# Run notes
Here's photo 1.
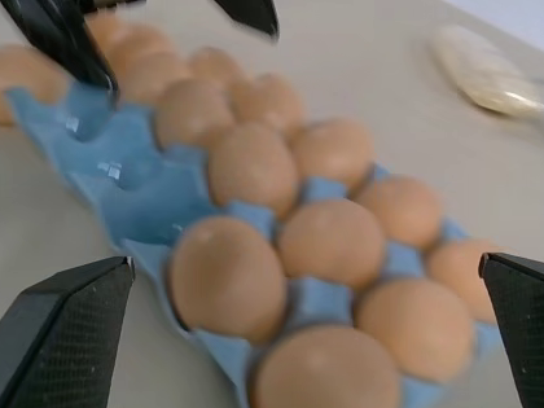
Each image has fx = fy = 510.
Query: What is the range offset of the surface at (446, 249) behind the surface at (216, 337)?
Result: 5.4 cm
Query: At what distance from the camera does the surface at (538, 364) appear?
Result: 8.0 cm
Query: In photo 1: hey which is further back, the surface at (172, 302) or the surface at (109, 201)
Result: the surface at (109, 201)
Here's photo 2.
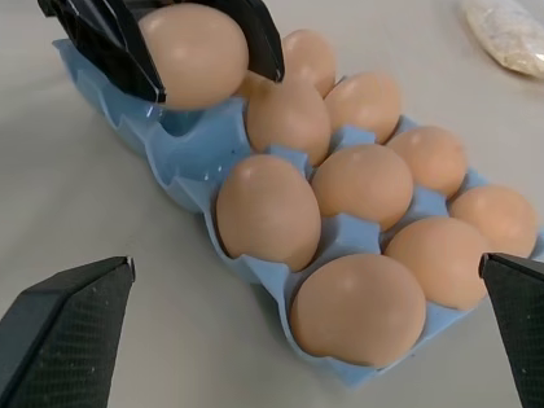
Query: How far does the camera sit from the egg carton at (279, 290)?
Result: 18.7 cm
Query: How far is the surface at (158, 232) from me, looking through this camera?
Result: 23.3 cm
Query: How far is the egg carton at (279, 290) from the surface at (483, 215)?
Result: 10.7 cm
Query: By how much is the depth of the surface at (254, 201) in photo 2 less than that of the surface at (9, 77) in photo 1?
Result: 8.1 cm
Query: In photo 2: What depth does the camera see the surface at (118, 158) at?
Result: 26.7 cm
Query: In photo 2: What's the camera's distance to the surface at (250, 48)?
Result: 24.0 cm
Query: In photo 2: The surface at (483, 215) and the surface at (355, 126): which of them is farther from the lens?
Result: the surface at (355, 126)
